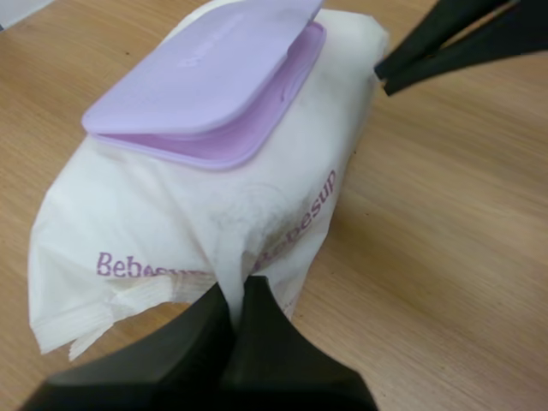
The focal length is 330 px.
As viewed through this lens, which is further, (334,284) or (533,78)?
(533,78)

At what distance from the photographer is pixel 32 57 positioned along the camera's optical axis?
282mm

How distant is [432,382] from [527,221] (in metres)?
0.118

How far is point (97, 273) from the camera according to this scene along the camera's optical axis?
0.136 meters

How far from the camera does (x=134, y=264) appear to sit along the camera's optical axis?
5.10 inches

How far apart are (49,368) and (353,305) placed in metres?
0.161

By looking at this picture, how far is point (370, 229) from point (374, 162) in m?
0.051

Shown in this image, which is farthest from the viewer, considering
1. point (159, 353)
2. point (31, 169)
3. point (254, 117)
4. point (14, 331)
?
point (31, 169)

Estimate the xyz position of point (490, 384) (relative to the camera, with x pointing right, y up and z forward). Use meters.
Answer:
(0.105, -0.090, 0.165)

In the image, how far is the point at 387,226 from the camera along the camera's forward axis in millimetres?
205

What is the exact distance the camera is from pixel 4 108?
0.840ft

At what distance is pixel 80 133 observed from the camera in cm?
24.2

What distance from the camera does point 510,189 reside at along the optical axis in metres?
0.217

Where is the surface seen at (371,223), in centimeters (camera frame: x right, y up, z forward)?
(5.6, -1.1, 20.6)

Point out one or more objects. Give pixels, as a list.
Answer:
- white wrapper [170,214]
- lid [205,68]

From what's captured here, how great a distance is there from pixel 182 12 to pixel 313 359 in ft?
1.124

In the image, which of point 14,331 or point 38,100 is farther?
point 38,100

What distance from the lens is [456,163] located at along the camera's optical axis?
227 mm
